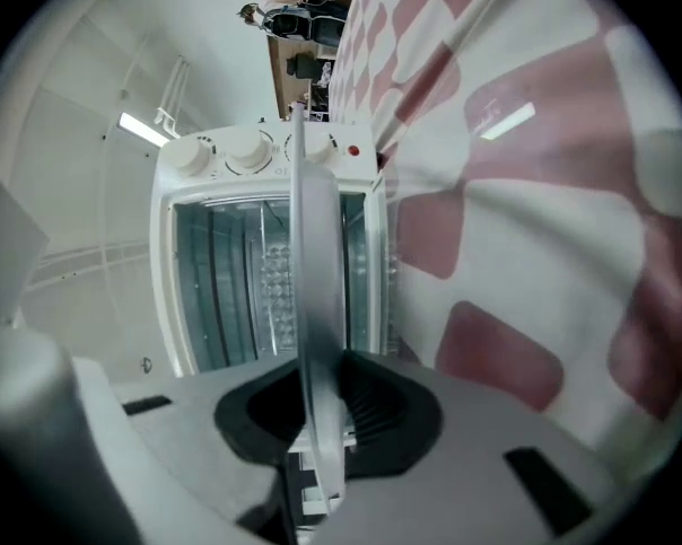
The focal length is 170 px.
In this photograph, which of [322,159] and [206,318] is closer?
[322,159]

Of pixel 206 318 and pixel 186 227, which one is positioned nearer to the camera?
pixel 186 227

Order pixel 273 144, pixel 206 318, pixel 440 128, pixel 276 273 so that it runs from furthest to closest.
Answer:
pixel 276 273
pixel 206 318
pixel 273 144
pixel 440 128

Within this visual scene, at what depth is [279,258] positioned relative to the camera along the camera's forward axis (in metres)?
0.39

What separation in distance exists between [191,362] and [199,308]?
0.07 metres

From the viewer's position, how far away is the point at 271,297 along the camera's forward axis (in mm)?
388

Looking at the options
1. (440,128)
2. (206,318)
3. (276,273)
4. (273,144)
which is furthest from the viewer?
(276,273)

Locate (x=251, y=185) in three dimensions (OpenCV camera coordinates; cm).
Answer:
(-8.9, -8.7, 14.7)

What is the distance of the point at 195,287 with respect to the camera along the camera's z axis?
182mm

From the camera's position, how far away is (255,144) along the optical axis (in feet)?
0.43

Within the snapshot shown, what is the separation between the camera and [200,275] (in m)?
0.19

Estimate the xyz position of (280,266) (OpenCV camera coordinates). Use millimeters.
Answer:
(-144, -13, 392)

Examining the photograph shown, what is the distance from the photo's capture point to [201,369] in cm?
16.4

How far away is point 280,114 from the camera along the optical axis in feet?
9.85

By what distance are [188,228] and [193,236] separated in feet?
0.05

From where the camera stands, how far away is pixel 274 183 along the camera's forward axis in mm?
152

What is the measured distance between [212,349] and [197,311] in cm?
6.4

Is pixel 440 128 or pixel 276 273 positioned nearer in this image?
pixel 440 128

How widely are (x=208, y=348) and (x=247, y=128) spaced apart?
0.902ft

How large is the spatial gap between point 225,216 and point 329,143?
7.06 inches

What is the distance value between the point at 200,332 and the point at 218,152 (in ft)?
0.71

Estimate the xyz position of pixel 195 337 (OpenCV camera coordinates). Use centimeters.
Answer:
(-18.1, 8.3, 16.7)

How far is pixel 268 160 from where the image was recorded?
0.469 feet
